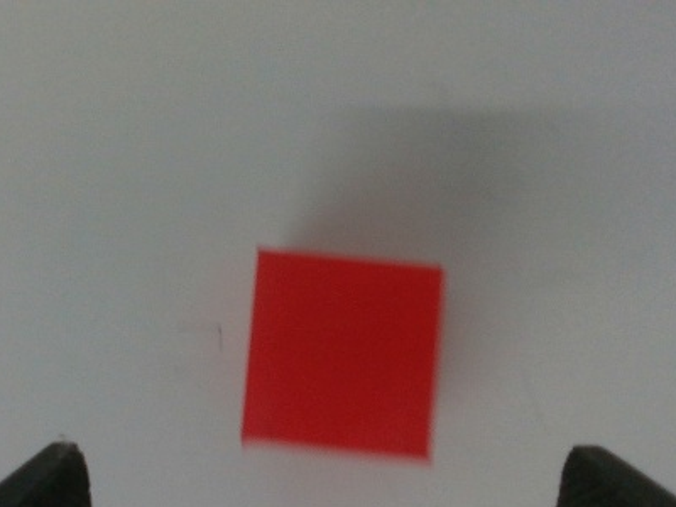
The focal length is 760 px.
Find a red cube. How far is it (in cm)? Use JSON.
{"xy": [342, 355], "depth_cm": 20.0}
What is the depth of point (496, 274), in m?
0.244
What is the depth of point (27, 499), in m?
0.097
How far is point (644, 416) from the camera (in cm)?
23.9
